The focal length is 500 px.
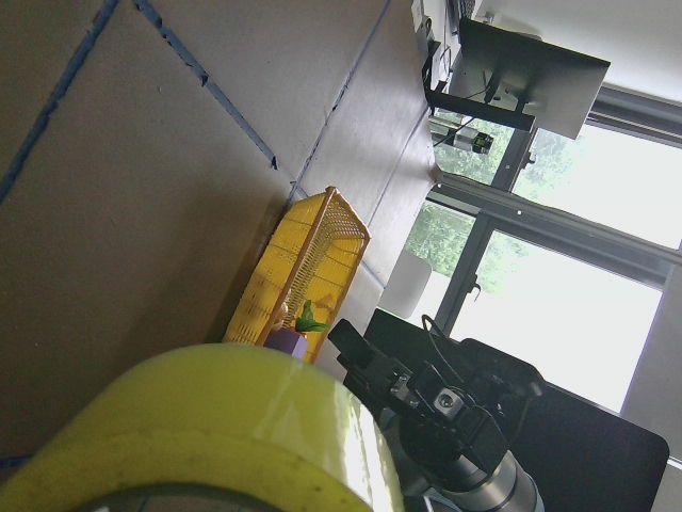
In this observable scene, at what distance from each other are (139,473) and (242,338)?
608 mm

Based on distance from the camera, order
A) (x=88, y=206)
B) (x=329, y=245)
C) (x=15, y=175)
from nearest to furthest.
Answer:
1. (x=15, y=175)
2. (x=88, y=206)
3. (x=329, y=245)

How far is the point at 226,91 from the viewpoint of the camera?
0.523 metres

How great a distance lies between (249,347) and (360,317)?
1266 millimetres

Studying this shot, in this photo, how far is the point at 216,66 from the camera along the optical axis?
0.497 metres

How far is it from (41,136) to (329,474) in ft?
1.198

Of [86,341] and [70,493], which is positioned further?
[86,341]

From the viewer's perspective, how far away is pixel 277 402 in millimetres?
111

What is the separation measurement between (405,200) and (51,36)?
1.079m

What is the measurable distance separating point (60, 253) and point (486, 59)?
106.7 cm

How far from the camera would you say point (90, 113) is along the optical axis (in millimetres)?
389

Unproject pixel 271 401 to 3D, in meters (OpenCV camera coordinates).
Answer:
(-0.016, 0.032, 0.111)

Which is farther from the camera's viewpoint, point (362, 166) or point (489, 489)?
point (362, 166)

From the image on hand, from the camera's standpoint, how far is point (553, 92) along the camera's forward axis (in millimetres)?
1186

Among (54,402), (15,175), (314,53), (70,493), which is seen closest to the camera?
(70,493)

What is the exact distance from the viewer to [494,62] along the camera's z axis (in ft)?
3.857

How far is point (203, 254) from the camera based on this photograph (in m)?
0.600

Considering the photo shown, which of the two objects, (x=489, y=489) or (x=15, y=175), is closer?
(x=15, y=175)

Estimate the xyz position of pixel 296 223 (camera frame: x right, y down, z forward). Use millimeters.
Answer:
(-64, -51, 714)

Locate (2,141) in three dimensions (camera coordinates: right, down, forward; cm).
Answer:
(-23.1, -8.0, 33.7)

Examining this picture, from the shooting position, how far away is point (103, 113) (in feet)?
1.314

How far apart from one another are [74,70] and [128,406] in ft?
1.134

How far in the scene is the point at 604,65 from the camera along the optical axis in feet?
3.299
